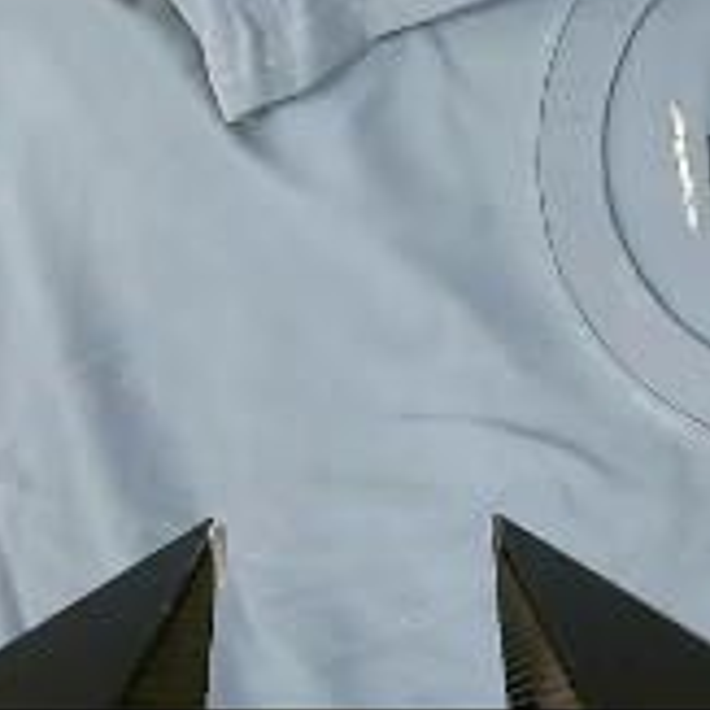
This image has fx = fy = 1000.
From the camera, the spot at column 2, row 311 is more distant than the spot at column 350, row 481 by 6.9 centimeters.
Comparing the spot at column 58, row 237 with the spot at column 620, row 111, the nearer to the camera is the spot at column 620, row 111.
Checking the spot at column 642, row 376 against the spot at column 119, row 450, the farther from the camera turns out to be the spot at column 119, row 450.
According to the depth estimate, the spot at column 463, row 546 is 35.1 centimeters from the camera.
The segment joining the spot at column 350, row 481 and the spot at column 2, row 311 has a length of 18.2 centimeters.
